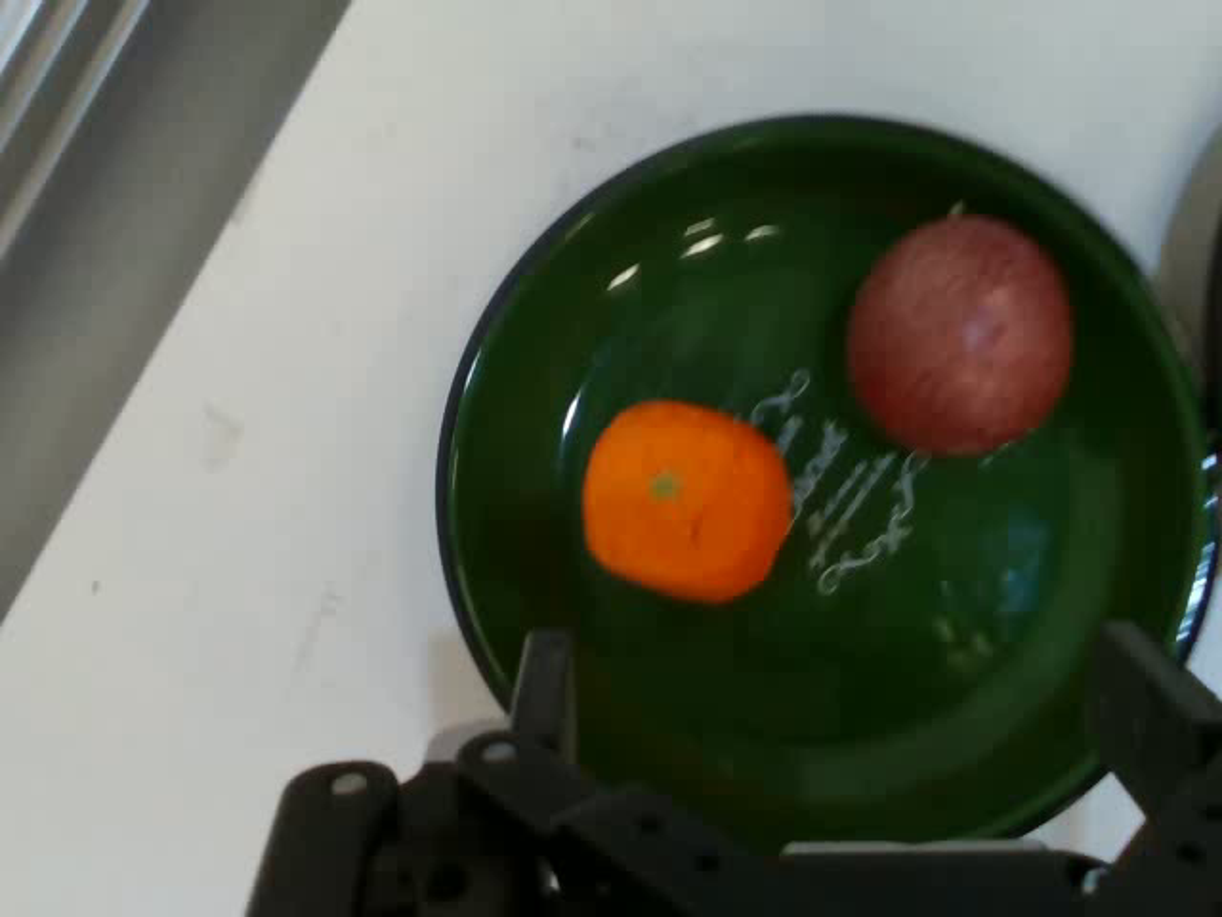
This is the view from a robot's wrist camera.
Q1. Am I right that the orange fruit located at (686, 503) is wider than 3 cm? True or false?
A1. true

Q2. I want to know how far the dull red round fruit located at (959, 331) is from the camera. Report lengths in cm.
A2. approx. 30.3 cm

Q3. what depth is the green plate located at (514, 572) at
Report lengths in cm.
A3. approx. 36.8 cm

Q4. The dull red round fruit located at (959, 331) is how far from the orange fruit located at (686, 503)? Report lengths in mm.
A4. approx. 86 mm

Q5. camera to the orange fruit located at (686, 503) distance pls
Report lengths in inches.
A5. approx. 12.7 in

